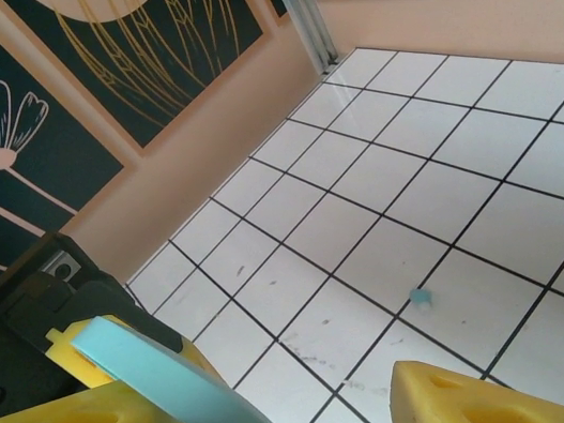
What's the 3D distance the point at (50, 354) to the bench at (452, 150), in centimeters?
52.7

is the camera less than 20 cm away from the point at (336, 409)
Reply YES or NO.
NO

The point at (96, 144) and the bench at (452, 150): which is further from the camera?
point at (96, 144)

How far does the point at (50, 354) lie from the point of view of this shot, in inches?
4.6

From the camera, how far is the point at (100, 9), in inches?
24.3

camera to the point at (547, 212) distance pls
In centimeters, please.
43.1

